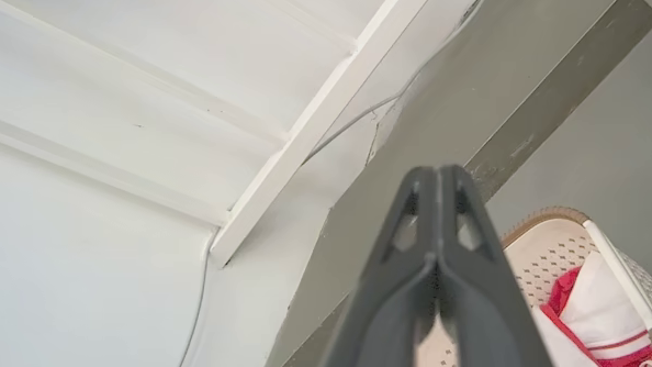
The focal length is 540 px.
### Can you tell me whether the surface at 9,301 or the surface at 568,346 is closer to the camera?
the surface at 568,346

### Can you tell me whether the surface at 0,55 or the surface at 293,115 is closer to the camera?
the surface at 0,55

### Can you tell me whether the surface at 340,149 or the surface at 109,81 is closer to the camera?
the surface at 109,81

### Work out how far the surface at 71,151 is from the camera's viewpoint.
about 0.854 m

